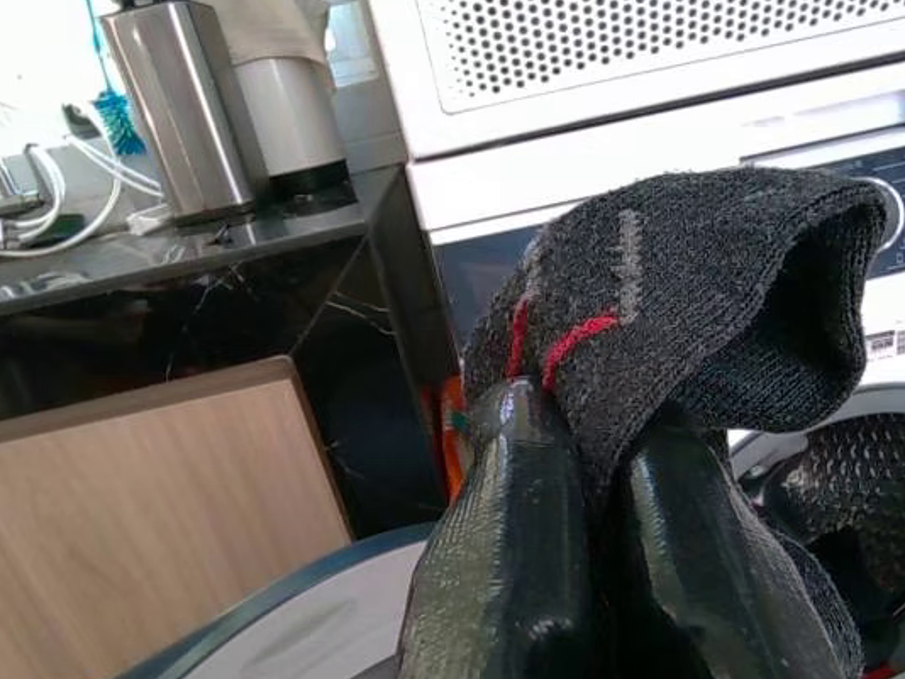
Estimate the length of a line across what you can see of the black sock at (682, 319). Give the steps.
True size ~ 3.8 cm
Opposite edges: (632, 187), (725, 429)
Size in the image = sqrt((725 - 632)**2 + (429 - 187)**2) = 259 px
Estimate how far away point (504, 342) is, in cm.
12.0
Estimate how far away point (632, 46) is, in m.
0.433
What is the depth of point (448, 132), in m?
0.453
